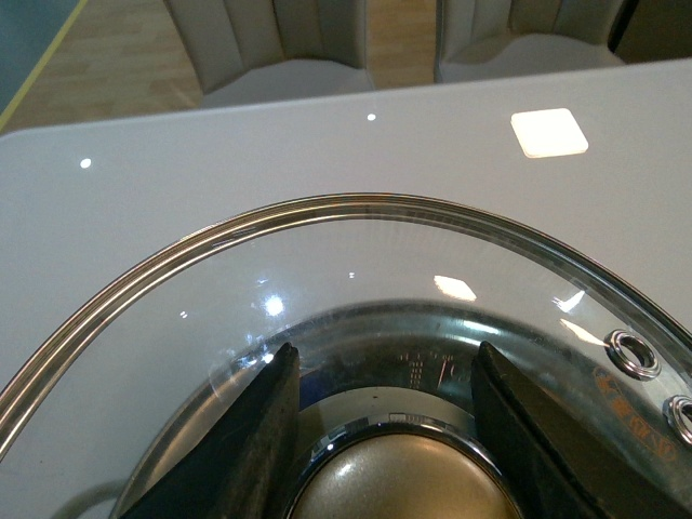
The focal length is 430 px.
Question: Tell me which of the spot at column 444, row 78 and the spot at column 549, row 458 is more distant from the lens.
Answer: spot at column 444, row 78

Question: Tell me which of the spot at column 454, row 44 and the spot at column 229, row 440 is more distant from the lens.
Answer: spot at column 454, row 44

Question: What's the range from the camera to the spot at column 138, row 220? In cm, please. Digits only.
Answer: 47.0

